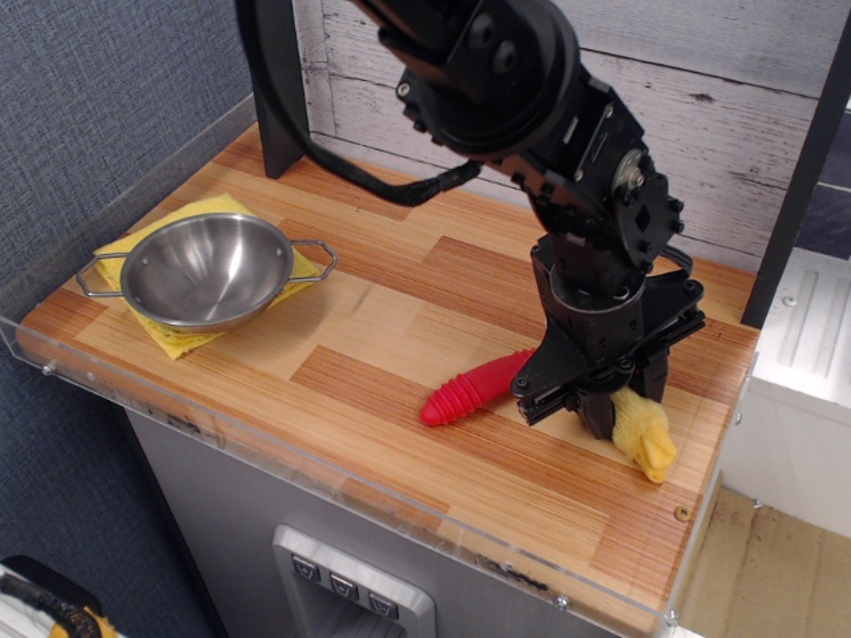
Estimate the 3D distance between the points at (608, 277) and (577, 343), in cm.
5.9
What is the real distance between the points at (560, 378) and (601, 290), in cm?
5.6
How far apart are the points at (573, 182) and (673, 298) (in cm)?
14.6
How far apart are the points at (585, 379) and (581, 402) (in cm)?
1.1
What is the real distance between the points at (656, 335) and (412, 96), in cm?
19.4
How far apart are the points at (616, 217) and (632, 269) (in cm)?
4.6
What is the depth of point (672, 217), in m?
0.328
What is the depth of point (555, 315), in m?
0.387
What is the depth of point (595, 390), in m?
0.384
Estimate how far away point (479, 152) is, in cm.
23.1
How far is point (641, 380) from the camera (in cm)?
40.7
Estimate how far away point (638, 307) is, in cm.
35.7
